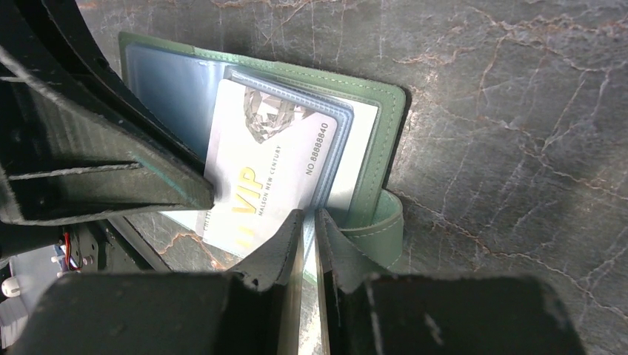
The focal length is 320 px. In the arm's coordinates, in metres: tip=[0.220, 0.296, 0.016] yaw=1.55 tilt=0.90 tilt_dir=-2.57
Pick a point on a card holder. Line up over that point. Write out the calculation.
Card holder: pixel (372, 222)
Spot straight below the gripper: (321, 210)
Gap right in the image ≈ 0.028 m
Gap up in the image ≈ 0.001 m
Image right, in the arm's axes = (cos(yaw), sin(yaw)) = (cos(1.55), sin(1.55)) = (0.021, 1.000)
Image up, in the arm's axes = (-sin(yaw), cos(yaw)) = (-1.000, 0.021)
Move = gap right * image right + gap up * image up = 0.028 * (0.021, 1.000) + 0.001 * (-1.000, 0.021) = (0.000, 0.028) m
Goal = tip + move = (0.220, 0.296) + (0.000, 0.028) = (0.220, 0.324) m
Distance to move = sqrt(0.000^2 + 0.028^2) = 0.028 m
Lined up already (within 0.02 m)? 0.028 >= 0.02, so no
